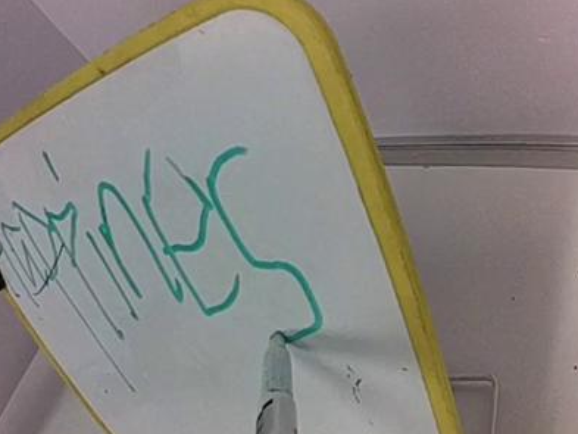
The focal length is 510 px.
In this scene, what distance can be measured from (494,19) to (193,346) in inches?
14.31

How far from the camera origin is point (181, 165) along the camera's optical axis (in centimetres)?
13.3

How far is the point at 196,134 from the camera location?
12.5cm

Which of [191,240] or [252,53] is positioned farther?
[191,240]

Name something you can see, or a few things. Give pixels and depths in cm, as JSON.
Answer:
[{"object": "pen", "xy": [274, 420], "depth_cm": 11.2}]

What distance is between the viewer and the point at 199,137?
125 millimetres

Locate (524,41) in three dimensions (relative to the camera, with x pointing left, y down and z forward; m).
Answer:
(-0.199, -0.152, 0.384)

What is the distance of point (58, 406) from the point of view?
0.550 metres

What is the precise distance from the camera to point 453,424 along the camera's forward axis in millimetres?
140

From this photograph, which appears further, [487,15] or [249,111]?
[487,15]

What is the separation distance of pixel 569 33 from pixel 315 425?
36.5cm

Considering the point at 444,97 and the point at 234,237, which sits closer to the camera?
the point at 234,237

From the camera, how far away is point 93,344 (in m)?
0.216

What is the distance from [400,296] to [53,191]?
4.91 inches

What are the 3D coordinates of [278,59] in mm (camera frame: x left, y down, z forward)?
(2, -33, 103)

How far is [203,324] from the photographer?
167mm

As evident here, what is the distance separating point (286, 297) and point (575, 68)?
0.371 m

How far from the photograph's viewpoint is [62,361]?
9.57 inches
